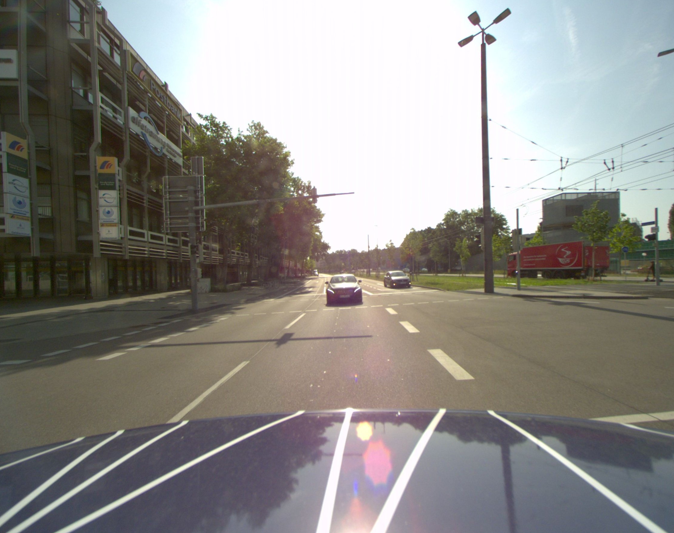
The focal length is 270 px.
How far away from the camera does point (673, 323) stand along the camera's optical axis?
6.36 meters

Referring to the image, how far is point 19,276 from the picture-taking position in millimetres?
23510

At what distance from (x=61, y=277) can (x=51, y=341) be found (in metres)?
21.0

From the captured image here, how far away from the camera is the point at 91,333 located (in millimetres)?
9619

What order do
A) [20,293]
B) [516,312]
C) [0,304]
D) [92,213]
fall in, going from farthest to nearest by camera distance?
[20,293]
[0,304]
[92,213]
[516,312]

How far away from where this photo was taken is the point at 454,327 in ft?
24.8

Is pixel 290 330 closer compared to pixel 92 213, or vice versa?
pixel 290 330

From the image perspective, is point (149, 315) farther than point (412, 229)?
No

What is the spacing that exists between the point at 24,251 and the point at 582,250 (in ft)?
133

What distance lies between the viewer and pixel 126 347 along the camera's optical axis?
295 inches

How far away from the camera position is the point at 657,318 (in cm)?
700

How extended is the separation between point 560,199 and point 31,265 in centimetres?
6690

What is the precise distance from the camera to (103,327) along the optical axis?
10537 millimetres

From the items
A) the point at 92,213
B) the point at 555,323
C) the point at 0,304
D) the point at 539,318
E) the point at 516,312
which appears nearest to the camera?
the point at 555,323

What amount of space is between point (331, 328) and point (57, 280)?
2722 cm

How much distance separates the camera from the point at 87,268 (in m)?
23.8

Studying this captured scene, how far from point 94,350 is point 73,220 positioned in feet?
48.9

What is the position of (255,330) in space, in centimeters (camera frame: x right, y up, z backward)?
(-248, -200, -865)

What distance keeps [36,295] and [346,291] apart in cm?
2679

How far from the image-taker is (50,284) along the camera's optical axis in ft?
77.9

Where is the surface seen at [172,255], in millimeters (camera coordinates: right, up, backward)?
(-15135, 993, -26412)

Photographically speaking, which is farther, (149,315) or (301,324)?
(149,315)

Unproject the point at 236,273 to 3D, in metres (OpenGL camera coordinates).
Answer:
(-17.55, -1.35, -49.86)
